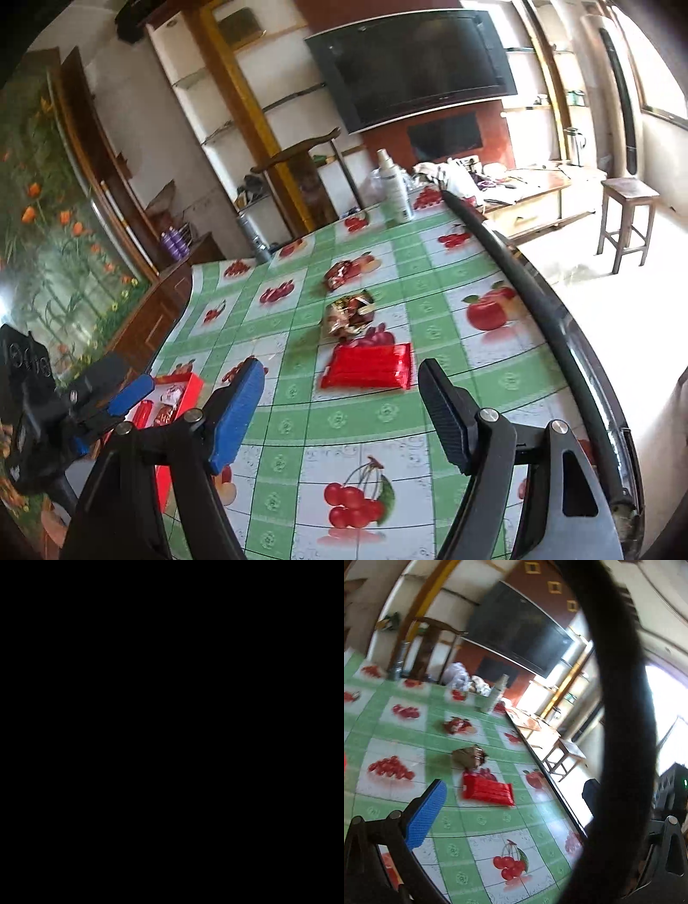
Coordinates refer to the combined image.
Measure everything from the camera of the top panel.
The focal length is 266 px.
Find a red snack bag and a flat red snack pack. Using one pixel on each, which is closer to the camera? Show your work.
Red snack bag: pixel (344, 272), depth ~ 48.2 cm
Flat red snack pack: pixel (368, 371), depth ~ 29.8 cm
Depths: 29.8 < 48.2
Closer: flat red snack pack
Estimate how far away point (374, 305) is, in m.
0.408
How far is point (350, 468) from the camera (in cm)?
22.4
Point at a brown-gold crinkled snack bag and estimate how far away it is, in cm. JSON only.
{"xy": [351, 317], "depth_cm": 36.8}
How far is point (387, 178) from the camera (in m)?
0.527
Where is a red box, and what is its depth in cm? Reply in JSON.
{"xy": [186, 396], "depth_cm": 36.6}
